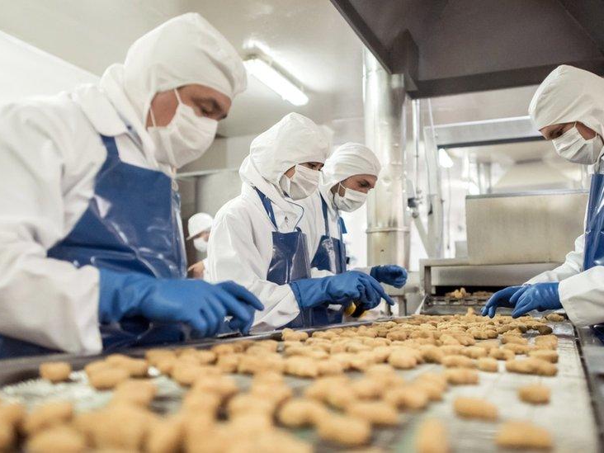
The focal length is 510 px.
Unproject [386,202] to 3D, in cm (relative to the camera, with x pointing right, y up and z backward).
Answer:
(58, 16, -347)

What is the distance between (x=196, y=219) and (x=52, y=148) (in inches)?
165

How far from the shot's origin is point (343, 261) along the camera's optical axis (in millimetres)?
3221

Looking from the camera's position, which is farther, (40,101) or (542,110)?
(542,110)

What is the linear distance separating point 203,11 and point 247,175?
1918mm

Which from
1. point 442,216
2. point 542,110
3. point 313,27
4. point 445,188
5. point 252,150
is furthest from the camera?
point 445,188

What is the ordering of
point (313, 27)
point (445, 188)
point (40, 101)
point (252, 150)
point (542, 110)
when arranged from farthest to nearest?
point (445, 188), point (313, 27), point (252, 150), point (542, 110), point (40, 101)

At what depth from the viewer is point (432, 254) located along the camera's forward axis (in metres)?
4.33

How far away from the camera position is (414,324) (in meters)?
2.14

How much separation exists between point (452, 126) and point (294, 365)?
3848mm

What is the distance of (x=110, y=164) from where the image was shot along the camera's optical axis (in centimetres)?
149

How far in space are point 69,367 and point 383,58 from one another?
2059 mm

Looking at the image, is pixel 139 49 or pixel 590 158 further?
pixel 590 158

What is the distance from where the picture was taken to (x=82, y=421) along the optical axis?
2.38ft

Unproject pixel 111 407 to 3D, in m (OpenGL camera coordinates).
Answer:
(-0.29, -0.28, -0.79)

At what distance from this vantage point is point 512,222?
10.8 ft

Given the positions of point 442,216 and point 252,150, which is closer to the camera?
point 252,150

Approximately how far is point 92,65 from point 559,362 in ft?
15.7

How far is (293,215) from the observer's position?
2661mm

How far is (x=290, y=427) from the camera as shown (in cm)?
81

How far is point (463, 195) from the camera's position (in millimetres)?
11091

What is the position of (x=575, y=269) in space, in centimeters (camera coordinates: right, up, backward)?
(133, -21, -245)

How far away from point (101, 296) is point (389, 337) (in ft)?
2.94
